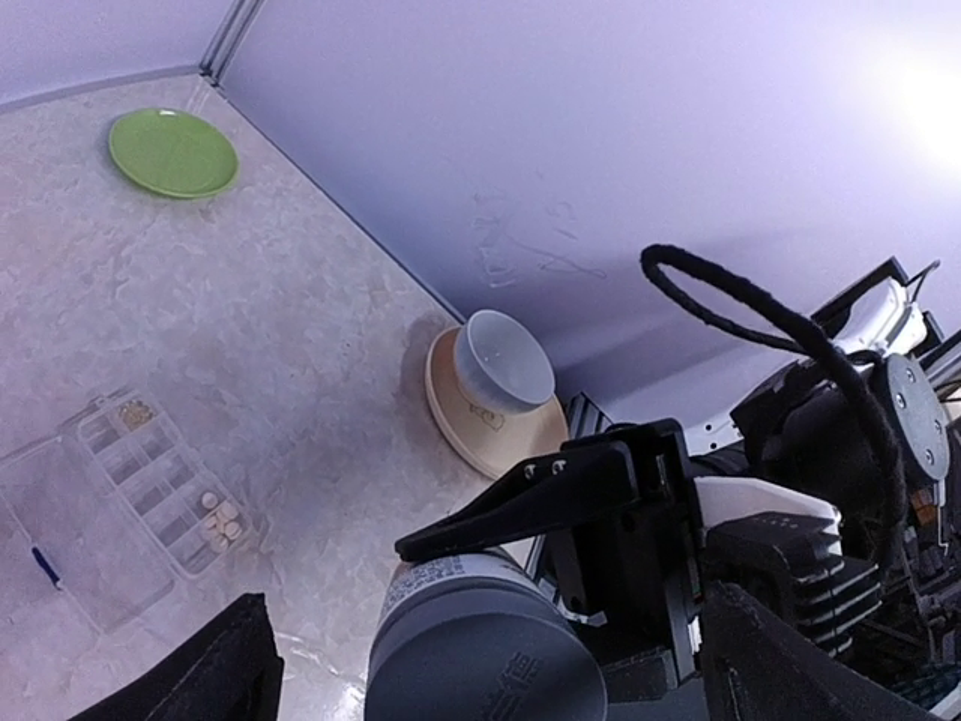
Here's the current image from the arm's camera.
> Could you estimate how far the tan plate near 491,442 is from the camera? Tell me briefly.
Somewhere near 55.4 centimetres.
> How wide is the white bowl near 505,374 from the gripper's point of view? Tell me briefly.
About 10.8 centimetres.
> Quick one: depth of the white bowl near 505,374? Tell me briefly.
Maybe 55.5 centimetres.
